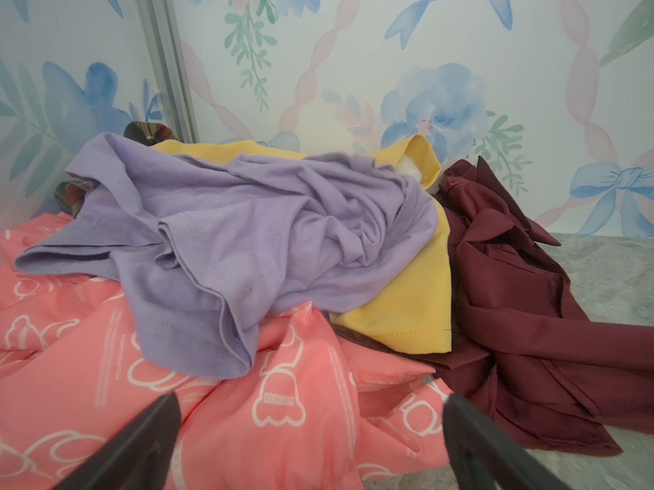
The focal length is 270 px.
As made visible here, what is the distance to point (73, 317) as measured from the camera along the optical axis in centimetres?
17.5

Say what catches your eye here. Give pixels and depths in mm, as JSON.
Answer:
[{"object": "plaid scrap", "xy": [145, 129], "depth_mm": 307}, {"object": "maroon shirt", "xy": [540, 318], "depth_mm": 209}, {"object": "yellow garment", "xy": [404, 314], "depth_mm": 224}, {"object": "purple shirt", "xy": [263, 237], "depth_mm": 225}]

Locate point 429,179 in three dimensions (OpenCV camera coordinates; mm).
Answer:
(134, -81, 372)

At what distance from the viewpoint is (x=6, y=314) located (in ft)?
0.580

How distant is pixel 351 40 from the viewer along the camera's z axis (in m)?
0.391

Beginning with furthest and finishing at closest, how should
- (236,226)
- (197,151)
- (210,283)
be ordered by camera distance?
1. (197,151)
2. (236,226)
3. (210,283)

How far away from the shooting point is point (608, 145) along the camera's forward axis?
1.379 ft

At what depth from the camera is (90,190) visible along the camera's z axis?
0.238 m

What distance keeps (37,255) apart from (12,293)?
55 mm

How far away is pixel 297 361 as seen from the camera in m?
0.160

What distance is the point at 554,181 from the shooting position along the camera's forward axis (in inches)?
17.72

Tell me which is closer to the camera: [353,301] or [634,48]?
[353,301]

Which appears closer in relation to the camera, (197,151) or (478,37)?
(197,151)

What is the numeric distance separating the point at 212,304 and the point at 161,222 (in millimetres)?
60

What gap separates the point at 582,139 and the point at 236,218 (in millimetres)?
498

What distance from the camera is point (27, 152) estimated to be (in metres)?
0.245

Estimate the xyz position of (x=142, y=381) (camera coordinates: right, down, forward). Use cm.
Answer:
(-10.4, 7.2, 14.6)

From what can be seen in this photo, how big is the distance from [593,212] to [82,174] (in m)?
0.663
